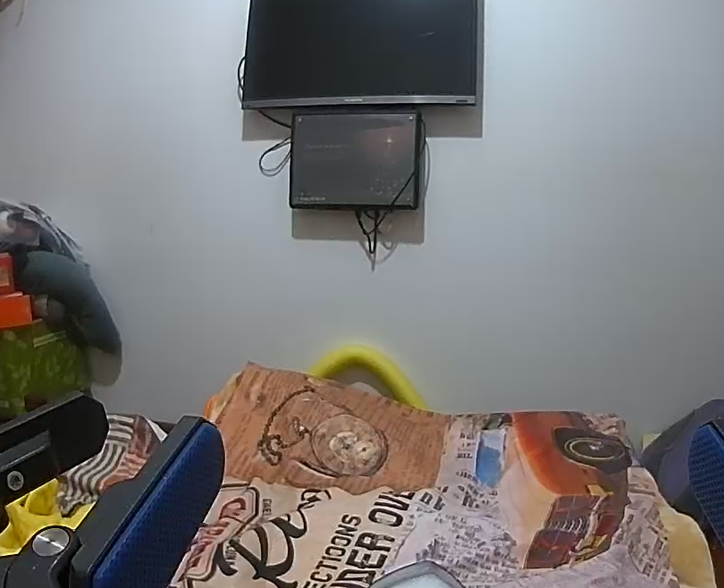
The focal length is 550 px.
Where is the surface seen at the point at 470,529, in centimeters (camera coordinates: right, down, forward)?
(12.4, 28.9, 62.1)

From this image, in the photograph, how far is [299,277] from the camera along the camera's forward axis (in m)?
1.777

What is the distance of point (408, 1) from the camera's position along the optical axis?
1.526 m

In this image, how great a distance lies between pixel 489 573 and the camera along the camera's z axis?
54.6cm

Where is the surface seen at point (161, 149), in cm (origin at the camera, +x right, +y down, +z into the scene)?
(-71.8, -49.1, 180.6)

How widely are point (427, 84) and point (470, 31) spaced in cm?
21.4

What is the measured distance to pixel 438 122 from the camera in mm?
1628

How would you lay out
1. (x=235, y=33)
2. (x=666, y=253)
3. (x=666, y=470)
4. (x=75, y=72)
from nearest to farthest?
(x=666, y=470) < (x=666, y=253) < (x=235, y=33) < (x=75, y=72)

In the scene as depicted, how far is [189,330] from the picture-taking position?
1872 millimetres

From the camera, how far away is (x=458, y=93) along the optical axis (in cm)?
154.4

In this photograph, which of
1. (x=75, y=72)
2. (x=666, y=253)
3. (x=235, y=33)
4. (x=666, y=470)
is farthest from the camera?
(x=75, y=72)

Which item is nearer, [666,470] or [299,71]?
[666,470]

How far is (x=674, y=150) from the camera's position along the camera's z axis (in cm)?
150.4

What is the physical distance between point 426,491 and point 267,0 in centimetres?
155.3

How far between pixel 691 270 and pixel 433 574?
147.0cm

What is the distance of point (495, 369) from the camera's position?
1.703m

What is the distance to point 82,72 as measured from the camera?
1832mm

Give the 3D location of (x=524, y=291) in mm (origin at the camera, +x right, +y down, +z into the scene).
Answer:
(499, -5, 1654)

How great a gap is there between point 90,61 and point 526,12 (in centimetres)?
160.8

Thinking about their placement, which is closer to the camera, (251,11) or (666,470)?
(666,470)

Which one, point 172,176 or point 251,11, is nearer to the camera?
point 251,11

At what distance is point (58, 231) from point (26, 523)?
4.631 ft

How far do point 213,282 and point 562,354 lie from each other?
1.174 meters
